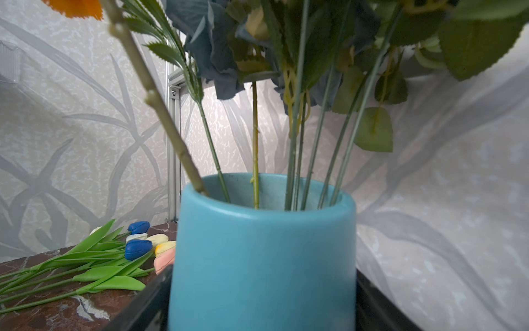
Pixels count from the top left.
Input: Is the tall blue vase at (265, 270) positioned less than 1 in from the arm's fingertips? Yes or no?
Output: No
